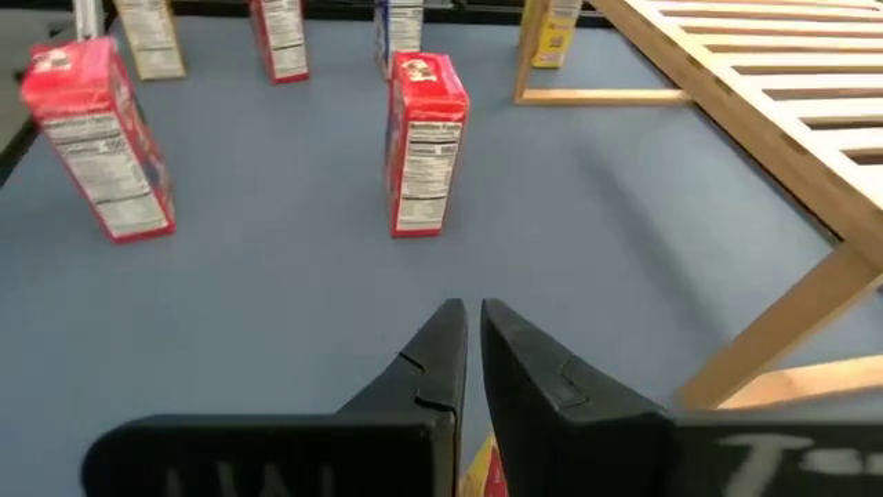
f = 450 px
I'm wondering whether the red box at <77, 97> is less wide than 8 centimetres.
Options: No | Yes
Yes
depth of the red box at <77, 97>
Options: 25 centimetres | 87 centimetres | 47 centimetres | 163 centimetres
25 centimetres
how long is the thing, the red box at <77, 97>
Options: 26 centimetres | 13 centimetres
13 centimetres
